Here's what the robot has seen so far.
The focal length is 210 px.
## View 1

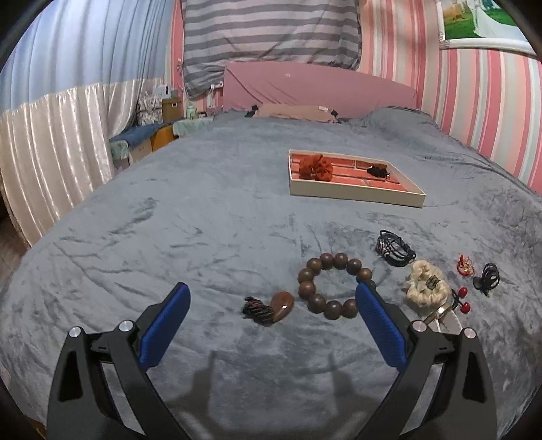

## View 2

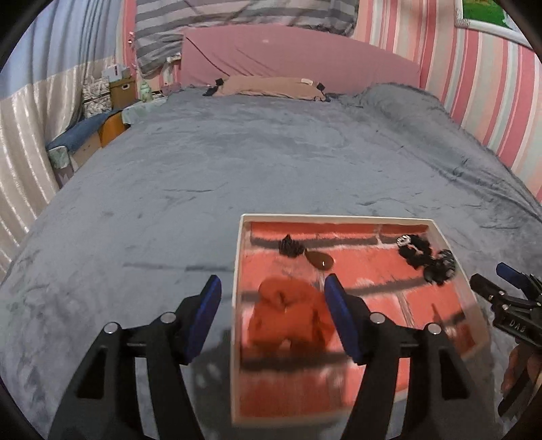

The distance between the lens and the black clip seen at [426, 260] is 25.8 centimetres.
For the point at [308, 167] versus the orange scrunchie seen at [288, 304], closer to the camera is the orange scrunchie seen at [288, 304].
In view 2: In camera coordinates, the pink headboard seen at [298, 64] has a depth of 120.0 centimetres.
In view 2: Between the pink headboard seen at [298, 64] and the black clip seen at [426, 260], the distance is 154.0 centimetres.
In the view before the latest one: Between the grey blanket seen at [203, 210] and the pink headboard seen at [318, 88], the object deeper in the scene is the pink headboard.
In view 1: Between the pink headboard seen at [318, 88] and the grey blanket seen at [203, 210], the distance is 186.3 centimetres.
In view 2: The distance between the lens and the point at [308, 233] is 29.6 centimetres.
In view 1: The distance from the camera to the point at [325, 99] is 167.2 centimetres.
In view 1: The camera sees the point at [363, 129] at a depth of 137.3 centimetres.
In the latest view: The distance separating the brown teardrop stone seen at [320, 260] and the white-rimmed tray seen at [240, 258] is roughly 10.2 centimetres.
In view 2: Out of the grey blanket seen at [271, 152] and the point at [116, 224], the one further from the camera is the grey blanket seen at [271, 152].
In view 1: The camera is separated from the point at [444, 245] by 29.4 centimetres.
